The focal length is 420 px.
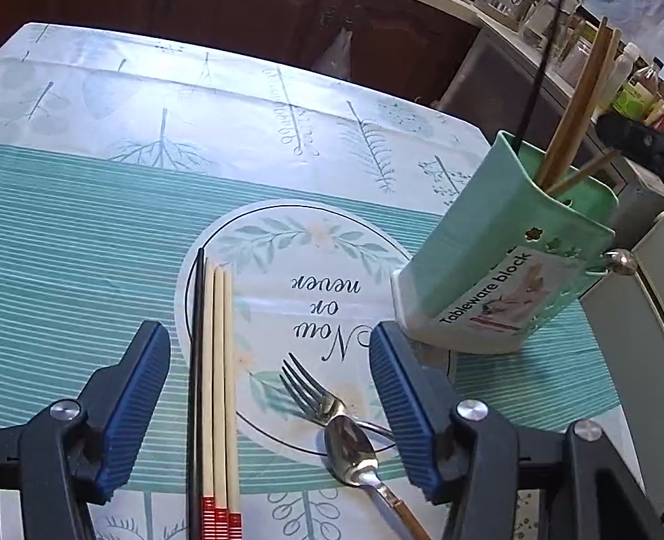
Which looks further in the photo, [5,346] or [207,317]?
[207,317]

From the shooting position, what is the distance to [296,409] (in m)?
0.221

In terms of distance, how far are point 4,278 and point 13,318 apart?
1.07 inches

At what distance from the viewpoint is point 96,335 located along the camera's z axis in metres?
0.195

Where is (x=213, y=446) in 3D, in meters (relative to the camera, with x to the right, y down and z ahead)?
(-0.055, 0.089, 0.186)

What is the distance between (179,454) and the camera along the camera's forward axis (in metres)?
0.180

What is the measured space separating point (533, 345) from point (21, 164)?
436mm

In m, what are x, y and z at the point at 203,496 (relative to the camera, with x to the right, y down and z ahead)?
(-0.056, 0.109, 0.169)

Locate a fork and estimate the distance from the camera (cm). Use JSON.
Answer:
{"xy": [306, 389], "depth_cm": 23.1}

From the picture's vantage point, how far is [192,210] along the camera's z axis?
0.272 meters

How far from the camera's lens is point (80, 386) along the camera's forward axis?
0.176m

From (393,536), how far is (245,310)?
16.1 cm

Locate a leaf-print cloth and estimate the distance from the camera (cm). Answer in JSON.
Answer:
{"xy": [11, 229], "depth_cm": 20.0}

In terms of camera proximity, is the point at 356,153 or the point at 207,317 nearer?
the point at 207,317

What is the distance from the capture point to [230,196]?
295 millimetres

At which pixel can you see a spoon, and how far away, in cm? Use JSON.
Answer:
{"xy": [350, 450], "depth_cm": 20.7}

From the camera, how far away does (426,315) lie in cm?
27.0

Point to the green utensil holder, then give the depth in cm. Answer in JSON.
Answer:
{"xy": [486, 229], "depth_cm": 22.0}

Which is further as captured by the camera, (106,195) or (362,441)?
(106,195)

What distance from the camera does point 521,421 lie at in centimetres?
27.9

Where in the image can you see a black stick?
[540, 73]

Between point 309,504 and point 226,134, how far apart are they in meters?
0.291
